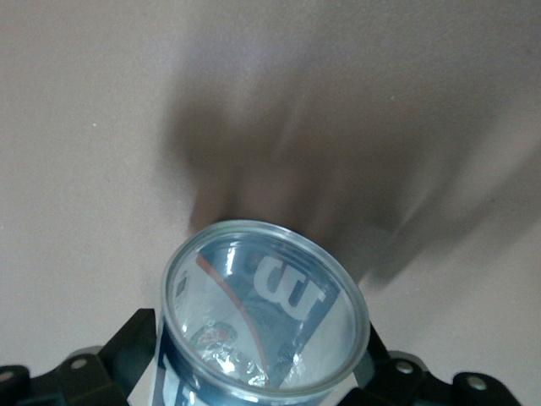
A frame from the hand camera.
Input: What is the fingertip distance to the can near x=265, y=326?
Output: Approximately 13 mm
